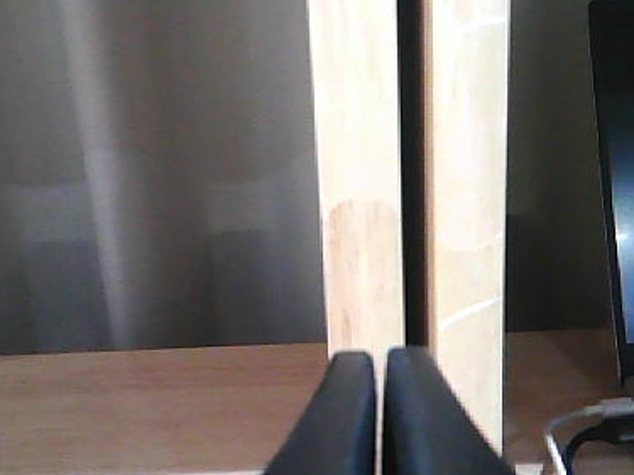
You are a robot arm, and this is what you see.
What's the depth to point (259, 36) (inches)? Depth: 21.2 in.
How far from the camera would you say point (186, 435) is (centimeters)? About 44.3 cm from the camera.
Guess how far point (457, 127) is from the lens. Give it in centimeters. It's roughly 18.6 cm from the lens.
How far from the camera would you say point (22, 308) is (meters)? It's about 0.599 m away.
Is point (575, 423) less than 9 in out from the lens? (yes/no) no
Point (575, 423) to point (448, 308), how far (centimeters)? Straight line: 25.8 cm.
